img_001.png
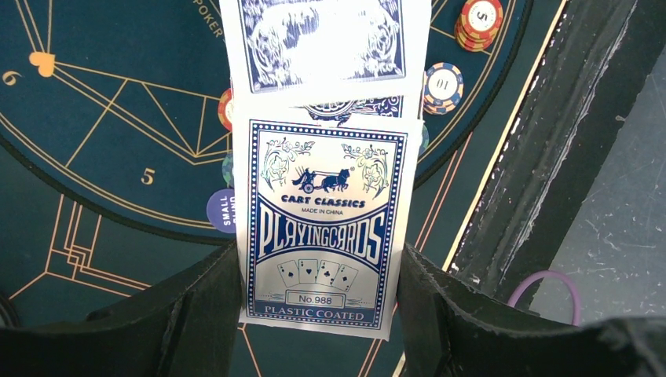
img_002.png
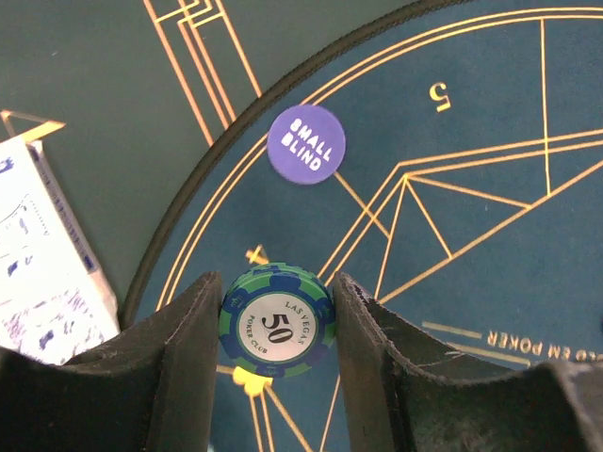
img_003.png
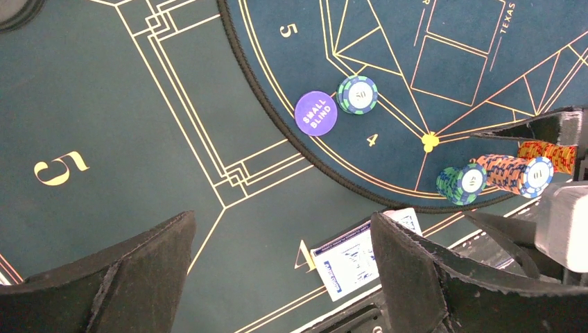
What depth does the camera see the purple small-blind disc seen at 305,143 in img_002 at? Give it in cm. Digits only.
24.8
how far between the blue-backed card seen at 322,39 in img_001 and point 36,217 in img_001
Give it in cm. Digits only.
39.5
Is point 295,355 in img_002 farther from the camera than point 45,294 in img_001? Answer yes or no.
No.
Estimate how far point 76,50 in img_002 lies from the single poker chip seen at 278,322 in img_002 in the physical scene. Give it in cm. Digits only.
23.3
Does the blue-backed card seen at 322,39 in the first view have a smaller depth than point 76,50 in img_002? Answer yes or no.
Yes.
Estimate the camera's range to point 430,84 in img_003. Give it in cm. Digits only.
34.5
